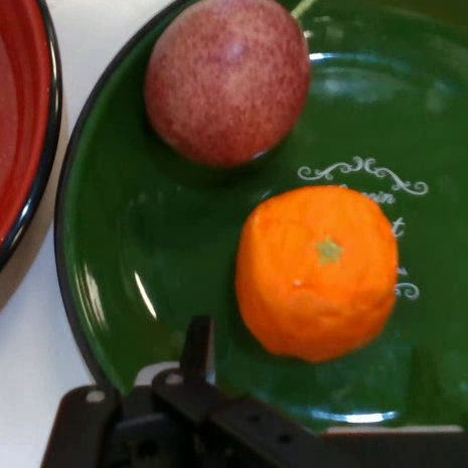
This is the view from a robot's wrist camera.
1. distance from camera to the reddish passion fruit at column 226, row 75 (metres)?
The camera is separated from the reddish passion fruit at column 226, row 75 by 0.21m.
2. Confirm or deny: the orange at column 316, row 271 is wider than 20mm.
Yes
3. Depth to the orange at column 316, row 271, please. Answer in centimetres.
The orange at column 316, row 271 has a depth from the camera of 20cm.
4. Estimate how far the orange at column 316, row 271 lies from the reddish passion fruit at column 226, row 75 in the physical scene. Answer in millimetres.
Between the reddish passion fruit at column 226, row 75 and the orange at column 316, row 271, the distance is 74mm.
